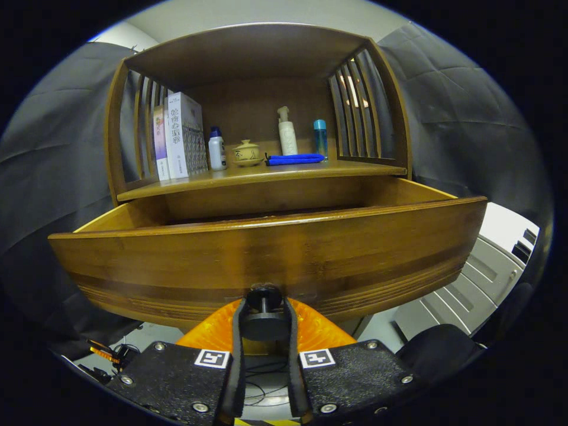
The distance of the dark round knob at pixel <264, 296> from the blue cap at pixel <216, 132> is about 47.2 cm.
The 3D distance between the drawer at pixel <265, 260> and the countertop at pixel <260, 176> comes to 18.1 cm.
The distance from the camera to the blue cap at pixel <216, 132> exceeds that to the countertop at pixel <260, 176> by 16.3 cm.
The camera depth at pixel <132, 233> is 11.9 cm.
In this image, the depth of pixel <364, 140> is roughly 42.2 cm.
The camera depth at the drawer at pixel <265, 260> is 13.5 cm.
Pixel <126, 255> lies at a distance from pixel <364, 140> of about 51.6 cm.
